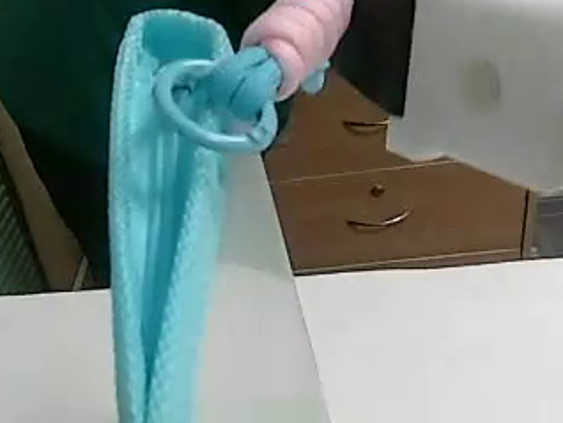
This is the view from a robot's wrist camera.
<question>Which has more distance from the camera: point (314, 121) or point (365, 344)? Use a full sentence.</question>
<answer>Comparing point (365, 344) with point (314, 121), the object at greater depth is point (314, 121).</answer>
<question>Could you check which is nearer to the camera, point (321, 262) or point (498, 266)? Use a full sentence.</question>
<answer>Between point (321, 262) and point (498, 266), the one closer to the camera is point (498, 266).</answer>
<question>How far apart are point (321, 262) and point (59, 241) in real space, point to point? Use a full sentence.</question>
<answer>Between point (321, 262) and point (59, 241), the distance is 0.46m.</answer>
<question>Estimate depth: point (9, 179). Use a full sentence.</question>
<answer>Seen from the camera, point (9, 179) lies at a depth of 1.20m.</answer>
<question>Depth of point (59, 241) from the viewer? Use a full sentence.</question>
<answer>The distance between the lens and point (59, 241) is 1.34m.</answer>
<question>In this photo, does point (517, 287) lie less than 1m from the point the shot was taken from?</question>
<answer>Yes.</answer>
